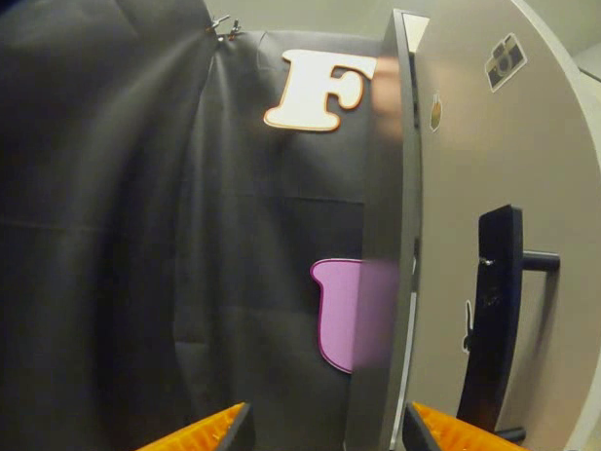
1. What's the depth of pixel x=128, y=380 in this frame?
39.5 centimetres.
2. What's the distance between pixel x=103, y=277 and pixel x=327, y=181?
49.8 centimetres.
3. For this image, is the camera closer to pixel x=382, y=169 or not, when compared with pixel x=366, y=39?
Yes.
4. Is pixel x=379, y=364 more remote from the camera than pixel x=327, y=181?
No.
